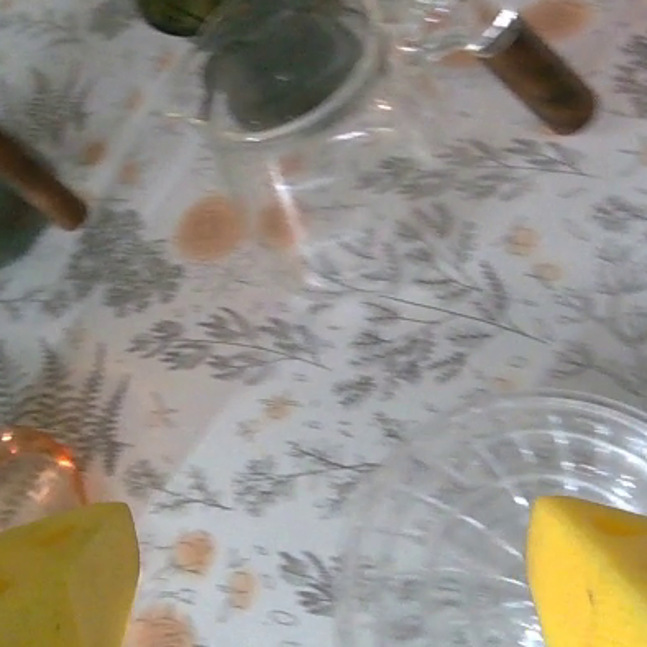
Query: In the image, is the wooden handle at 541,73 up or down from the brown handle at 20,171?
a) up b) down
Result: a) up
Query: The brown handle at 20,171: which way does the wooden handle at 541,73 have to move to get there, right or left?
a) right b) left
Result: b) left
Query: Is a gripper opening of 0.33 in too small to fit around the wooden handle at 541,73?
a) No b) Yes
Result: b) Yes
